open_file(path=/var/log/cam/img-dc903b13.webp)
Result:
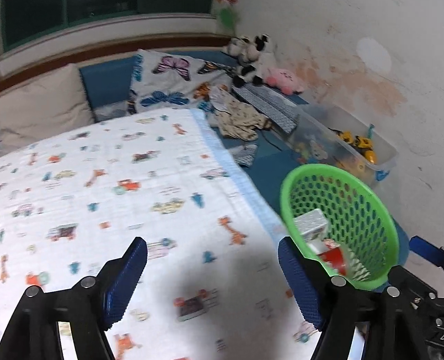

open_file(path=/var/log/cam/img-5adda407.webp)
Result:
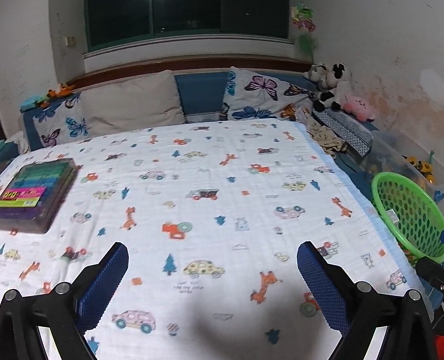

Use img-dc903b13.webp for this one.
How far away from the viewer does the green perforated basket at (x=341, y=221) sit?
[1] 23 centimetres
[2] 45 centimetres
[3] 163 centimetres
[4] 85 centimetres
2
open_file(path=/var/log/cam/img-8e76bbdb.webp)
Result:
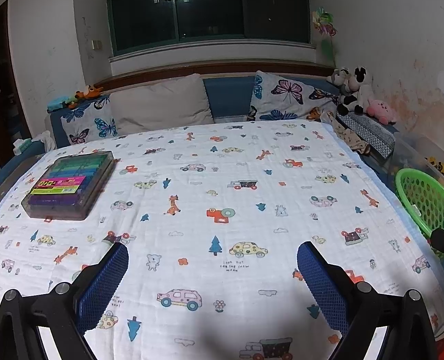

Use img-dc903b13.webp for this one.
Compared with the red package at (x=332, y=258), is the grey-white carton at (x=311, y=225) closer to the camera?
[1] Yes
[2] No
2
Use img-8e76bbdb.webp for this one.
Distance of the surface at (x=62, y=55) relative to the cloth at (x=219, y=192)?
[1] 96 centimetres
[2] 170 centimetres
2
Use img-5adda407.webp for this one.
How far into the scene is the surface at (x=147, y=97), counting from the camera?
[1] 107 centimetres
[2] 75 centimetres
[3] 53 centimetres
1
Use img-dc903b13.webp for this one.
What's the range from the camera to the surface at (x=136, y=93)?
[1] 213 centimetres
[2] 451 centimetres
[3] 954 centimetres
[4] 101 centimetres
4
